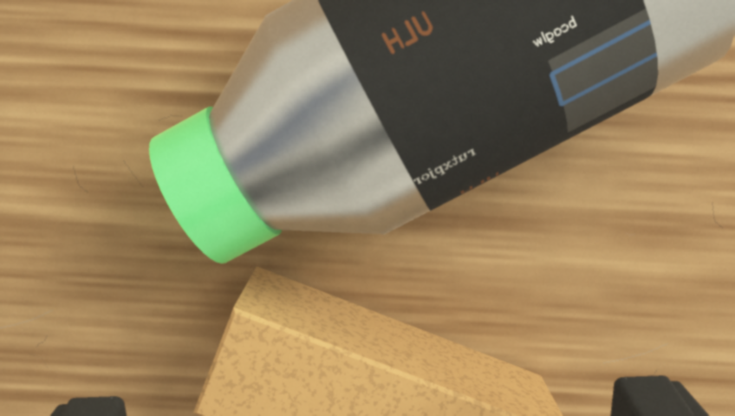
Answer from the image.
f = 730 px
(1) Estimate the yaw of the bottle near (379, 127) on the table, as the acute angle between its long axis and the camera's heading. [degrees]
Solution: 61°
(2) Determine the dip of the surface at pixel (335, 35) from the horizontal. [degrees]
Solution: 36°
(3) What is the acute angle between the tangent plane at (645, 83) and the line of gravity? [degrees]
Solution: 37°
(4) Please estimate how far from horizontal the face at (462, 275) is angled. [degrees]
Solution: 0°
